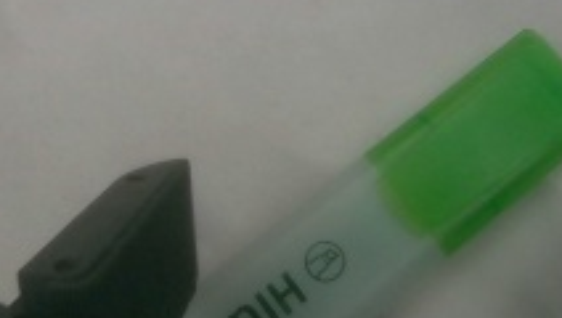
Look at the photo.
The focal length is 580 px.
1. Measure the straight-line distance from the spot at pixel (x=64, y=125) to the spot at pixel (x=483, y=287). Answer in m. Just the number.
0.093
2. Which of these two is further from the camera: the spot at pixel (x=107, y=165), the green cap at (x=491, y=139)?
spot at pixel (x=107, y=165)
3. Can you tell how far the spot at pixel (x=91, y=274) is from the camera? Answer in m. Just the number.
0.066
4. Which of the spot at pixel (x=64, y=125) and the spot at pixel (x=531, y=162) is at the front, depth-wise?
spot at pixel (x=531, y=162)
